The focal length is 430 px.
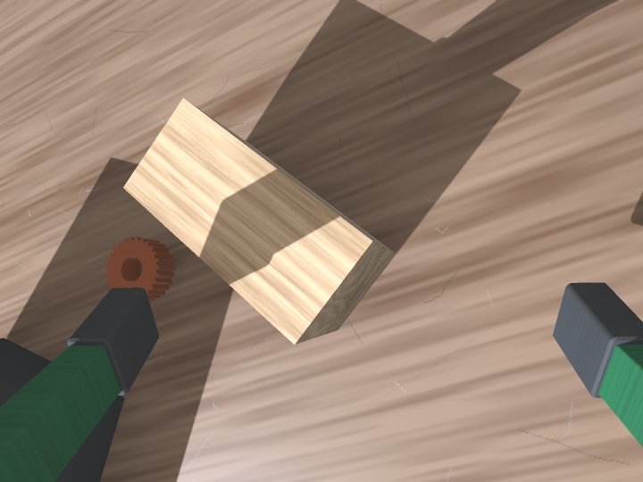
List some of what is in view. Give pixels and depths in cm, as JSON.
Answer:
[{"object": "block", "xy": [257, 226], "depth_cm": 11.5}, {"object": "gear", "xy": [151, 262], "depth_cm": 16.2}]

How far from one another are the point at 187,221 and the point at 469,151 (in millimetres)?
92

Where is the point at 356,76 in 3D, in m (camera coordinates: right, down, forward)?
(0.013, -0.060, 0.155)

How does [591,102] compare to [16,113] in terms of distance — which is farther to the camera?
[16,113]

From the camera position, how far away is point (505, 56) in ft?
0.459

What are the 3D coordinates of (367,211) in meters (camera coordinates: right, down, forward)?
(0.016, -0.010, 0.148)

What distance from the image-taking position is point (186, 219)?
0.401 ft

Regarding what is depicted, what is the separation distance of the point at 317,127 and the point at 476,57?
0.192 ft

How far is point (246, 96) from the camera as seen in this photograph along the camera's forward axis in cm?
16.8

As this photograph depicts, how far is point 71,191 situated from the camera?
7.52 inches

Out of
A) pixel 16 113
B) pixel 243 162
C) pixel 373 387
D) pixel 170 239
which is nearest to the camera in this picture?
pixel 243 162

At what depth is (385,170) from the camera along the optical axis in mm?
148

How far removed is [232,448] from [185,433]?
0.020m

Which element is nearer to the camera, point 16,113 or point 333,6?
point 333,6

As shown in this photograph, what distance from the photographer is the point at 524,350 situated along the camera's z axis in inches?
5.08

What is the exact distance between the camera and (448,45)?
14.6 centimetres

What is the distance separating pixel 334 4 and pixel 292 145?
0.056 metres

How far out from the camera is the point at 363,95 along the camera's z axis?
0.503 ft
